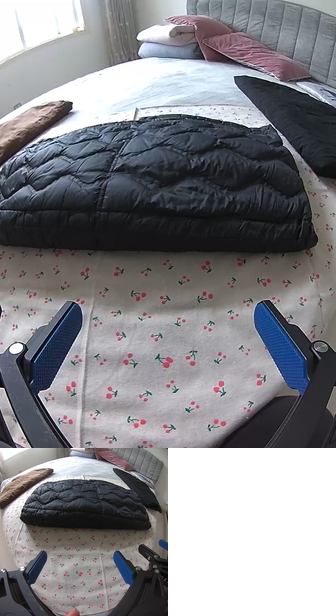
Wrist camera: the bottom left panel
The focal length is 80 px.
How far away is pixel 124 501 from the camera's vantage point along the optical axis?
28.3 cm

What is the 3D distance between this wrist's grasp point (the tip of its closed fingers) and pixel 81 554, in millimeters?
110

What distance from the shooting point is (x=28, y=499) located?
25.6 cm

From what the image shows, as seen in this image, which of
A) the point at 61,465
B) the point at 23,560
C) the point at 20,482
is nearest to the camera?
the point at 23,560

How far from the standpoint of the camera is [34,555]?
0.211 m

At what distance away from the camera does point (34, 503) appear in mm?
246

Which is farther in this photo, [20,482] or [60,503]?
[20,482]

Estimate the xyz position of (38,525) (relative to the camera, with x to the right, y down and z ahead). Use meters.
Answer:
(-0.161, -0.023, 0.250)

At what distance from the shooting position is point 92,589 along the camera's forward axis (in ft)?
0.599

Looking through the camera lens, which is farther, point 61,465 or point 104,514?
point 61,465

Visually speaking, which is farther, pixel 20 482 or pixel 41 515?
pixel 20 482

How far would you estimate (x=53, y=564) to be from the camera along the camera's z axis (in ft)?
0.689

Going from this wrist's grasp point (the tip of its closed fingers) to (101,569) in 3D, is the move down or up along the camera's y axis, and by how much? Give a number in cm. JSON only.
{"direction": "down", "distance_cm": 8.3}

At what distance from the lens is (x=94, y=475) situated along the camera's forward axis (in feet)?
1.746

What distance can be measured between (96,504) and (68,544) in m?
0.158

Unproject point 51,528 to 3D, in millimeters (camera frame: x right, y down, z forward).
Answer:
(-117, -13, 269)

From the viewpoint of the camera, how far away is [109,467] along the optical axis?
74.4 centimetres

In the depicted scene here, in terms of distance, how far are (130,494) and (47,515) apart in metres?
0.389

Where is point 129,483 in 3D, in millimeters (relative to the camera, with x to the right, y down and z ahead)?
(395, -403, 501)

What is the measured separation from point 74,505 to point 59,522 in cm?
7.4

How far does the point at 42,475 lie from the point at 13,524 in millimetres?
488

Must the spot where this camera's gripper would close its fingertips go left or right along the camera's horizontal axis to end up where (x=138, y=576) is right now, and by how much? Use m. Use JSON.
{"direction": "right", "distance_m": 0.064}

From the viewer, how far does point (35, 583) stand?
167 mm

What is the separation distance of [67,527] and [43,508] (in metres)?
0.107

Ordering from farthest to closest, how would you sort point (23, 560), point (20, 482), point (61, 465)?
point (61, 465) > point (20, 482) > point (23, 560)

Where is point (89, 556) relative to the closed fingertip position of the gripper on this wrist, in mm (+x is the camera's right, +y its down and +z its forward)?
(23, 41, 103)

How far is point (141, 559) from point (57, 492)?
16.79 inches
